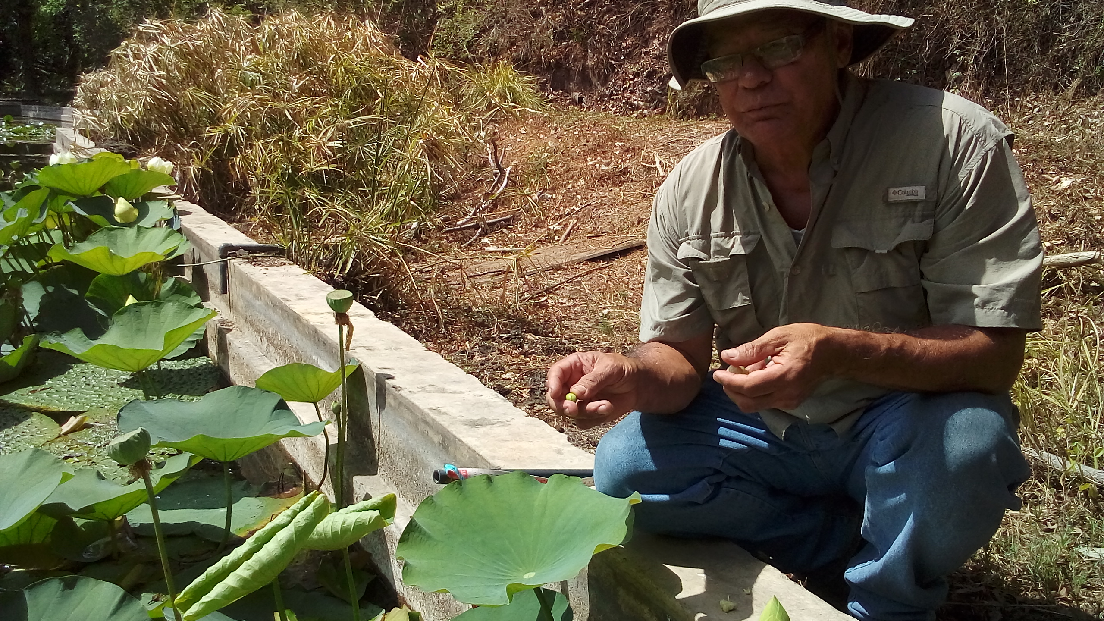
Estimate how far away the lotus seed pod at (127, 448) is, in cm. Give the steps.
Endpoints: (107, 455), (150, 437)
Physical size ≈ 7.4 cm
Size in pixels = √((150 - 107)² + (455 - 437)²) = 47 px
Focal length ≈ 950 px
Distance = focal length · physical size / size in pixels = 950 · 7.4 / 47 = 149.6 cm
